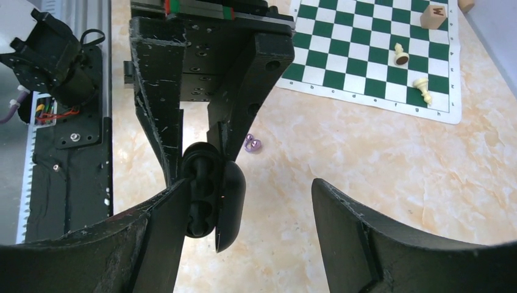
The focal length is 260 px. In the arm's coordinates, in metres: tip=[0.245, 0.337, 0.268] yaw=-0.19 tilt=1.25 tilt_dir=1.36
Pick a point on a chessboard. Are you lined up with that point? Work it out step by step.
Chessboard: at (343, 68)
Going straight down, the gripper lands at: (251, 188)
Offset right in the image ≈ 0.172 m
Offset up in the image ≈ 0.278 m
Image right, in the arm's axes = (cos(yaw), sin(yaw)) = (cos(-0.19), sin(-0.19)) = (0.982, -0.189)
Image up, in the arm's axes = (-sin(yaw), cos(yaw)) = (0.189, 0.982)
Move = offset right · image right + offset up · image up = 0.172 · (0.982, -0.189) + 0.278 · (0.189, 0.982) = (0.221, 0.240) m
Goal = tip + move = (0.245, 0.337) + (0.221, 0.240) = (0.466, 0.577) m
Length of the move = √(0.221² + 0.240²) = 0.326 m
Lined up (within 0.02 m)? 0.326 ≥ 0.02, so no
